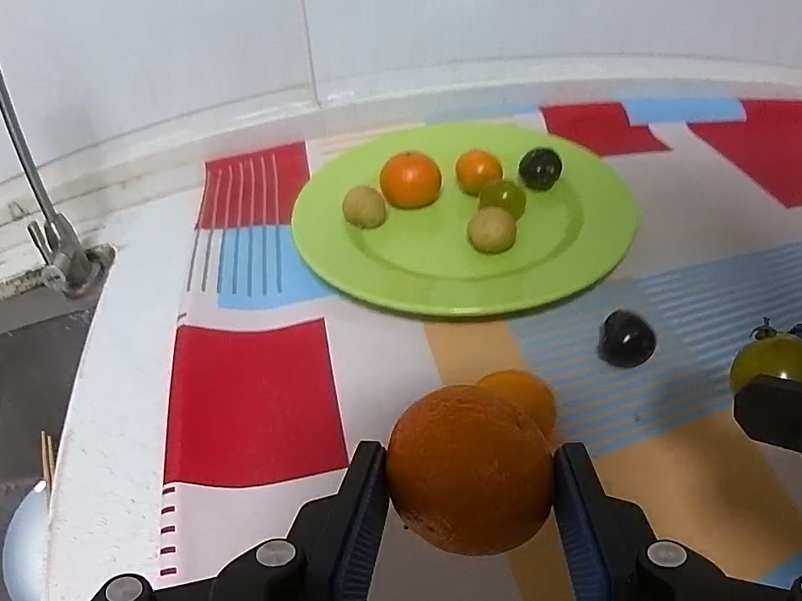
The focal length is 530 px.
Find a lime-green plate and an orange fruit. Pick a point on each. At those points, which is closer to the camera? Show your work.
Lime-green plate: at (416, 265), depth: about 29.5 cm
Orange fruit: at (468, 461), depth: about 10.2 cm
Comparison: 10.2 < 29.5
Answer: orange fruit
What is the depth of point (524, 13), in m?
0.387
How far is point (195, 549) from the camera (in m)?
0.169
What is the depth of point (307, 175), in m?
0.366
